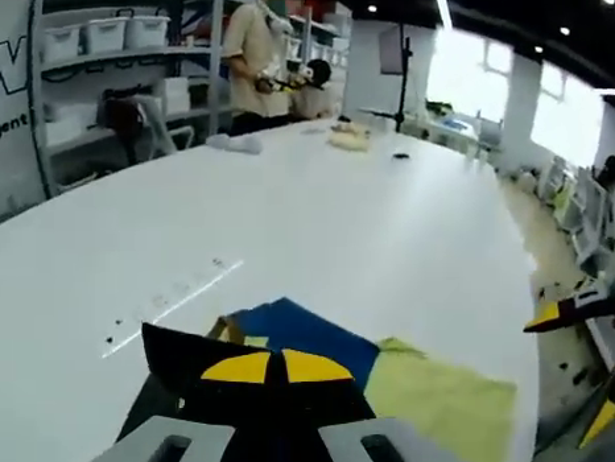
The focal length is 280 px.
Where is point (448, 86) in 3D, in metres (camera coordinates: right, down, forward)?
(2.855, -2.793, 4.494)

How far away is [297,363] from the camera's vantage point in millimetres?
91

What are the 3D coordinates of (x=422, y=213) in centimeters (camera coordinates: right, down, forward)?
(31.9, -4.8, 72.6)

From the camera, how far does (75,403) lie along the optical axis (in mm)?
194

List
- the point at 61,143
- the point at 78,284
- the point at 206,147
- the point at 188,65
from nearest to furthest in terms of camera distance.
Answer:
1. the point at 78,284
2. the point at 206,147
3. the point at 61,143
4. the point at 188,65

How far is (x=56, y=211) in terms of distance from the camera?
507mm

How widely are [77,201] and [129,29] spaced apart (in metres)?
1.565

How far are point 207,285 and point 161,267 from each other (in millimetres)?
96

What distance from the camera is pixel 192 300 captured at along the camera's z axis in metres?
0.379

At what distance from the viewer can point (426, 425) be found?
9.86 inches

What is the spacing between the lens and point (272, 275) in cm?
45.2

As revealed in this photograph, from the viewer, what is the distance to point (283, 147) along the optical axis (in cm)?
109.0

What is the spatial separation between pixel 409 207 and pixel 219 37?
7.109 feet

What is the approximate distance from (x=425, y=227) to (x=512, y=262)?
26.4cm

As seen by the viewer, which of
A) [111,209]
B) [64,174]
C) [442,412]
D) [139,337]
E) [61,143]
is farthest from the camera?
[64,174]

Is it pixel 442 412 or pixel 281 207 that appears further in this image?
pixel 281 207

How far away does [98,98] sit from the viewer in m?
1.692

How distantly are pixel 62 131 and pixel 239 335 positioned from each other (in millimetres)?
1811

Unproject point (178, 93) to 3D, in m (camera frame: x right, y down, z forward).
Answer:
(-1.033, -1.146, 1.930)

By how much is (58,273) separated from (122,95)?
2343 mm

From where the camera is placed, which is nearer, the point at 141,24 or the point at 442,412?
the point at 442,412

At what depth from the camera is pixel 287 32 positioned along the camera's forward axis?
1.213m
